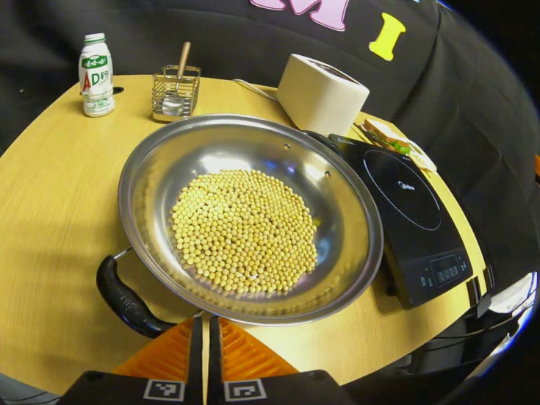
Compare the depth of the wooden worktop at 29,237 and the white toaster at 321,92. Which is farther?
The white toaster
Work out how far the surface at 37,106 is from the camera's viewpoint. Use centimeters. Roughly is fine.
44 cm
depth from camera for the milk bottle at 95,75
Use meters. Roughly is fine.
0.28 m
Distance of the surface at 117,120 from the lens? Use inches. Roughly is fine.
14 in
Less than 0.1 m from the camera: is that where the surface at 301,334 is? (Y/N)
N
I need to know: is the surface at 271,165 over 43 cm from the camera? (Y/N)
N
